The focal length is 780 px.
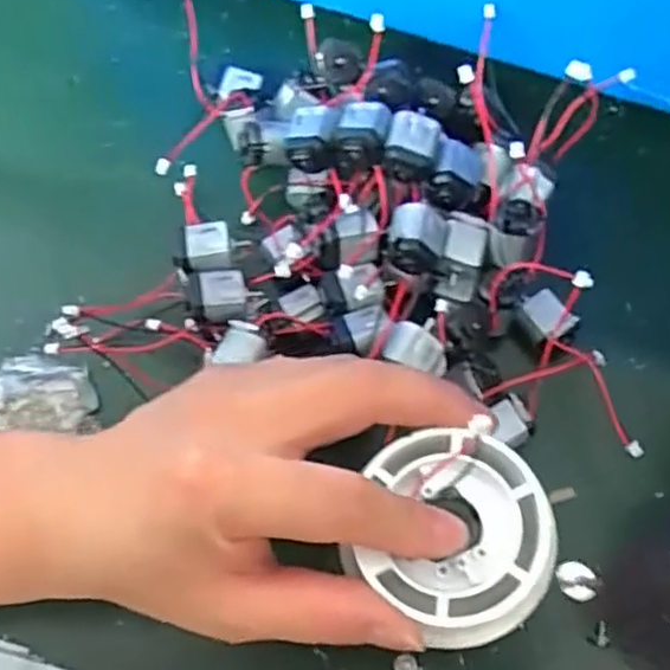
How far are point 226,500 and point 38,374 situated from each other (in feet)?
0.534

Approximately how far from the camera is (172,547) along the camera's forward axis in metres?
0.196

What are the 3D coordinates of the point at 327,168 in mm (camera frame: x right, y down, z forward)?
(-3, -65, 315)

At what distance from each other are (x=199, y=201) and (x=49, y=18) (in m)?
0.132

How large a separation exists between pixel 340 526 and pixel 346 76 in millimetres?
201

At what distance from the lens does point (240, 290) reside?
0.989 feet

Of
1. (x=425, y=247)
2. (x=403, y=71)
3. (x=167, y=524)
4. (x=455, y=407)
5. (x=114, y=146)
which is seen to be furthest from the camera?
(x=114, y=146)

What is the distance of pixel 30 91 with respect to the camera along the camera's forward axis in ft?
1.272

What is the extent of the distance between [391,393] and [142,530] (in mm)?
73

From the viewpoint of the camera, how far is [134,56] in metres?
0.388

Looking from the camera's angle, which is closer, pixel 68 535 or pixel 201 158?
pixel 68 535

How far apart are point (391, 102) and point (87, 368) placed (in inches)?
6.45

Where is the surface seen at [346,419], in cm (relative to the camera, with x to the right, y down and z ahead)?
(0.3, 2.3, 20.8)

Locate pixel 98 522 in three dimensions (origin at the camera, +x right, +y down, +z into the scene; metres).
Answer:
(-0.062, 0.050, 0.204)

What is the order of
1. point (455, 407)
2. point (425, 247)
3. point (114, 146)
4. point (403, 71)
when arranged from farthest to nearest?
point (114, 146), point (403, 71), point (425, 247), point (455, 407)

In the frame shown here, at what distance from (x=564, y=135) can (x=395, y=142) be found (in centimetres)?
6.9

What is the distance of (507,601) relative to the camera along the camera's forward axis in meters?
0.199

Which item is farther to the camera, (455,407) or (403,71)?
(403,71)

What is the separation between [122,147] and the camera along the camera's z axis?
0.362 meters

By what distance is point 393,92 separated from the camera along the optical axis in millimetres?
320

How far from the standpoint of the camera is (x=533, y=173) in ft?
0.961

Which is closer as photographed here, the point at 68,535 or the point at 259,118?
the point at 68,535

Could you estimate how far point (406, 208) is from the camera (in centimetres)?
29.2
